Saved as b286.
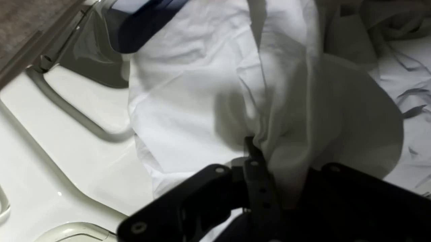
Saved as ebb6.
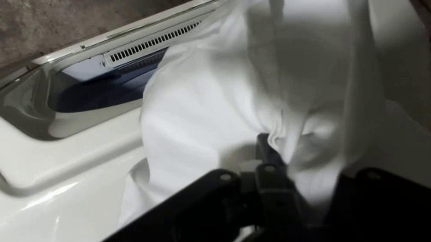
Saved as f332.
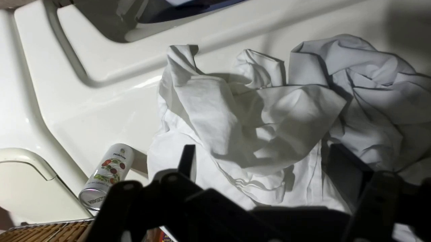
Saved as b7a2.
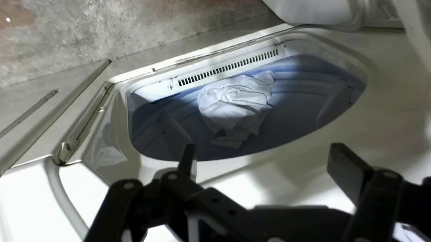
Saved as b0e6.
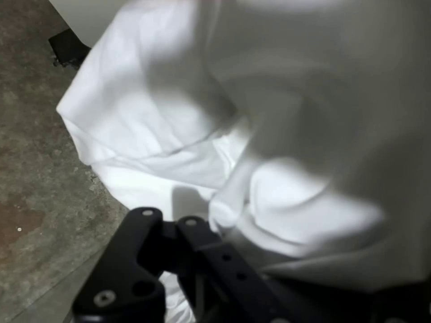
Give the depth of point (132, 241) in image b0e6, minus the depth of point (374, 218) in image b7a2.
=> 2.4 cm
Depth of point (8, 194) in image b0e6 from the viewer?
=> approx. 98.5 cm
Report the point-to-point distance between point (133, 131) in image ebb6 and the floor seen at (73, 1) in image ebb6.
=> approx. 86.9 cm
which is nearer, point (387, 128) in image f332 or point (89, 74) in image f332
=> point (387, 128) in image f332
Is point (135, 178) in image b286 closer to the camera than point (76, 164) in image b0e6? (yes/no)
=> yes
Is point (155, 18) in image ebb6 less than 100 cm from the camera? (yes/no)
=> yes
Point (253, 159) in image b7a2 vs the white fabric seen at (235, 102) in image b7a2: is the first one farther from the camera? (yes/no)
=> no
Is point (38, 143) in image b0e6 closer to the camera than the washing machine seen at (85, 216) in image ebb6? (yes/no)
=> no
